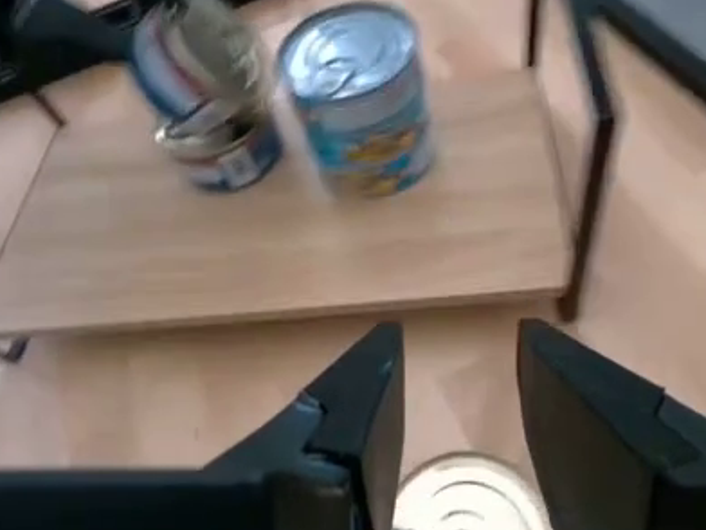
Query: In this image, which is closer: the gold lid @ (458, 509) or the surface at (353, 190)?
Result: The gold lid @ (458, 509)
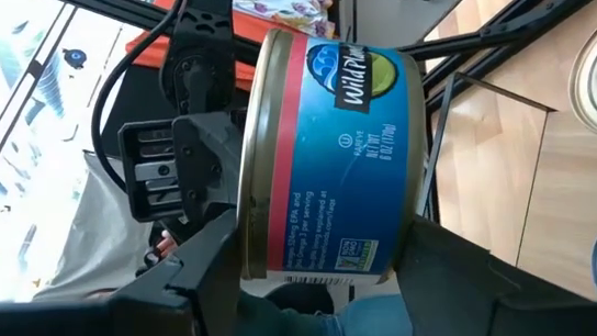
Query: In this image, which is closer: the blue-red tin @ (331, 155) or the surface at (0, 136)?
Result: The blue-red tin @ (331, 155)
